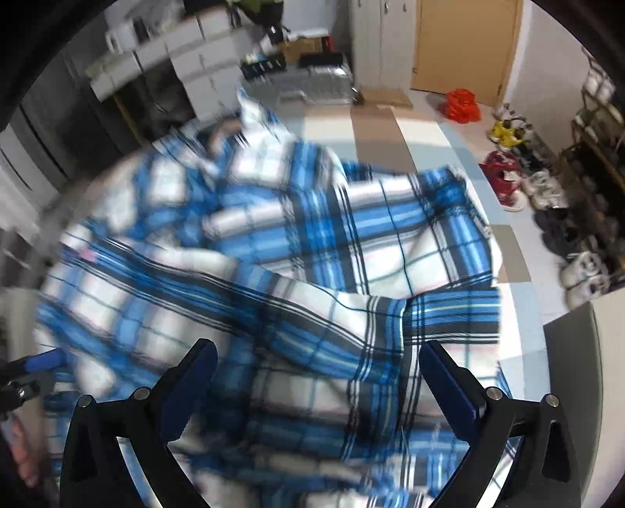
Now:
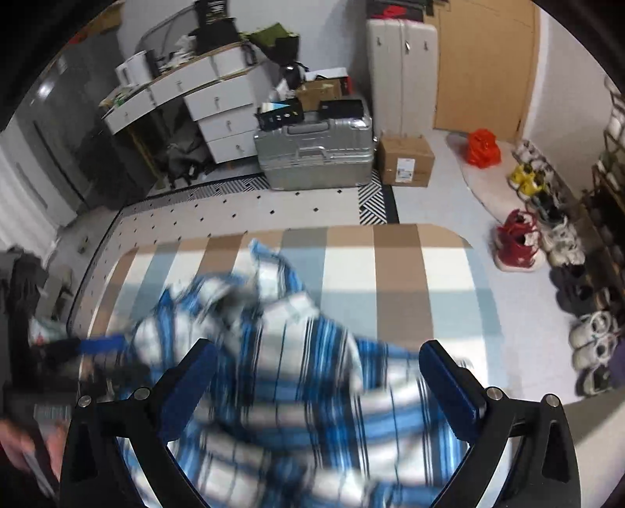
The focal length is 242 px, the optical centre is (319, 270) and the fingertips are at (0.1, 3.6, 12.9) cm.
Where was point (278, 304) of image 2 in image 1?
[260, 129]
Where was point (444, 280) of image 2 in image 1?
[421, 137]
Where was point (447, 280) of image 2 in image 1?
[425, 137]
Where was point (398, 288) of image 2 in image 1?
[375, 138]
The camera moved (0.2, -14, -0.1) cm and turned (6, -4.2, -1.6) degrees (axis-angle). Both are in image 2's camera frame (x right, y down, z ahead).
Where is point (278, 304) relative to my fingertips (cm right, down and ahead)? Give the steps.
Same point in image 1: (260, 129)
Lens distortion: too large to triangulate
Estimated depth ≈ 21.2 cm
Right of the camera ≈ -3.7 cm
Down from the camera ≈ 3.1 cm
Offset = (right, down, depth) − fingertips = (-3.7, 3.1, 21.2) − (0.1, 3.6, 12.9) = (-3.8, -0.5, 8.3) cm
Would the fingertips close on that exact spot? no
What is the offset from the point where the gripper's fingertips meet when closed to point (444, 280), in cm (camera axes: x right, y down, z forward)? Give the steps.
Same point in image 1: (421, 137)
Lens distortion: too large to triangulate
Estimated depth ≈ 24.3 cm
Right of the camera ≈ 13.9 cm
Down from the camera ≈ 1.2 cm
Offset = (right, down, depth) − fingertips = (13.9, 1.2, 24.3) − (0.1, 3.6, 12.9) = (13.8, -2.4, 11.4) cm
Would the fingertips close on that exact spot? no
